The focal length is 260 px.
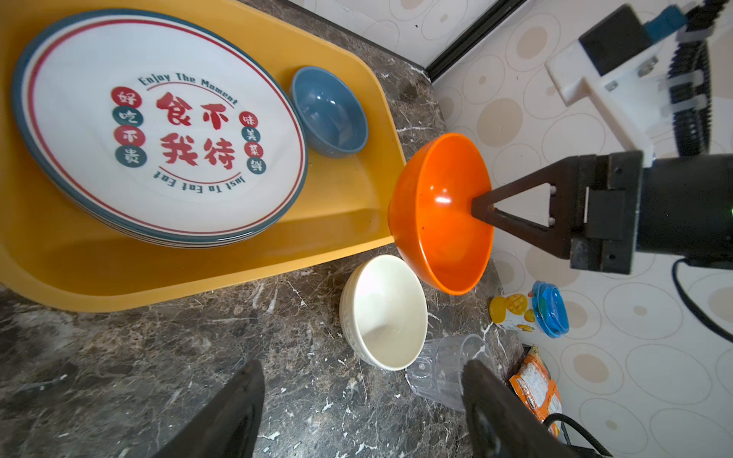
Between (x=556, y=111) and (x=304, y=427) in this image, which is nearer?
(x=304, y=427)

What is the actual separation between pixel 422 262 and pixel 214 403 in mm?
128

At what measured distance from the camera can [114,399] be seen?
0.18 m

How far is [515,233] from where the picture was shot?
0.683 ft

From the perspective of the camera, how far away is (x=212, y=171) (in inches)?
9.20

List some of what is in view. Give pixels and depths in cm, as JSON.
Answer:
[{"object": "white bowl", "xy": [383, 313], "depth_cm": 33.5}, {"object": "blue lid", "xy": [551, 310], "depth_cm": 45.8}]

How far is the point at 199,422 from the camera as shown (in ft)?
0.21

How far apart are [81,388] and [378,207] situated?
13.03 inches

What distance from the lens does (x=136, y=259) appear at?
205 mm

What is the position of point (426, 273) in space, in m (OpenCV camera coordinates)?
(0.043, 0.028, 0.174)

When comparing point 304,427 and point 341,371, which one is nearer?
point 304,427

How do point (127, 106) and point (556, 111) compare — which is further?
point (556, 111)

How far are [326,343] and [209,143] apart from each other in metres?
0.23

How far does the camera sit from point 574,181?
0.561ft

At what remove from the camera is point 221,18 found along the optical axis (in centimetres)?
25.3

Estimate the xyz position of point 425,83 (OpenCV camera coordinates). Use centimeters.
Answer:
(15.9, -34.8, 65.4)

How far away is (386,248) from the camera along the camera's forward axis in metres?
0.39

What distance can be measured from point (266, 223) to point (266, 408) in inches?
6.25
